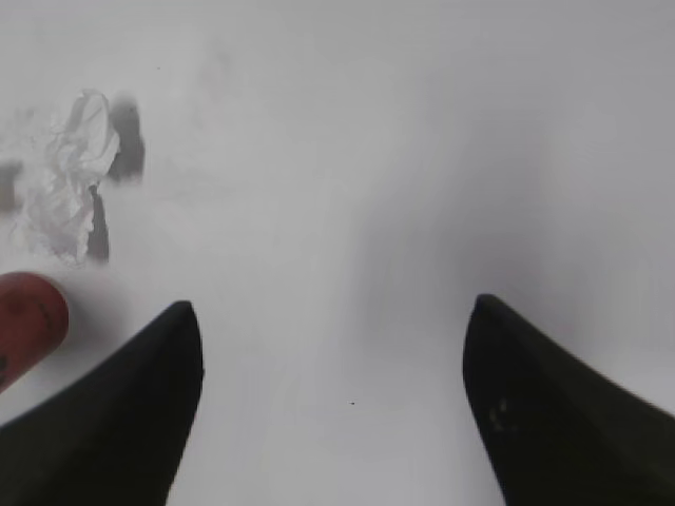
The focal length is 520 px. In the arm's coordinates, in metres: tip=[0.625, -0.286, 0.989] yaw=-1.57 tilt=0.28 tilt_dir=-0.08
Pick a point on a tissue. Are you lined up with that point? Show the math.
Tissue: at (55, 224)
Where the gripper would land: (321, 227)
Offset right in the image ≈ -0.150 m
Offset up in the image ≈ 0.007 m
Image right, in the arm's axes = (cos(yaw), sin(yaw)) = (cos(-1.57), sin(-1.57)) = (0.001, -1.000)
Image up, in the arm's axes = (-sin(yaw), cos(yaw)) = (1.000, 0.001)
Move = offset right × image right + offset up × image up = -0.150 × (0.001, -1.000) + 0.007 × (1.000, 0.001) = (0.007, 0.150) m
Target = tip + move = (0.625, -0.286) + (0.007, 0.150) = (0.632, -0.136) m
Distance to move = √(0.007² + 0.150²) = 0.150 m
Lined up (within 0.02 m)? 0.150 ≥ 0.02, so no
